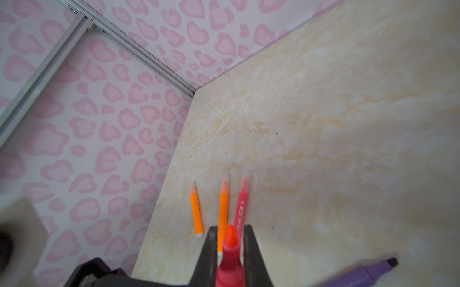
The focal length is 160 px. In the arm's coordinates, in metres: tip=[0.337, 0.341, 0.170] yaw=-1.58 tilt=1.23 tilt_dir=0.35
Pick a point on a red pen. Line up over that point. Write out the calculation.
Red pen: at (230, 250)
Going straight down, the gripper lands at: (226, 236)
Gap right in the picture ≈ 0.004 m
Gap up in the picture ≈ -0.007 m
Picture right, in the arm's axes = (cos(yaw), sin(yaw)) = (cos(-1.58), sin(-1.58)) = (-0.009, -1.000)
Picture up, in the arm's axes = (-sin(yaw), cos(yaw)) = (1.000, -0.009)
Move = gap right × picture right + gap up × picture up = 0.004 × (-0.009, -1.000) + (-0.007) × (1.000, -0.009) = (-0.007, -0.004) m
Goal = tip + move = (0.337, 0.341) + (-0.007, -0.004) = (0.330, 0.337) m
Distance to move = √((-0.007)² + (-0.004)²) = 0.008 m
Lined up before the move (within 0.02 m)? 0.008 < 0.02, so yes
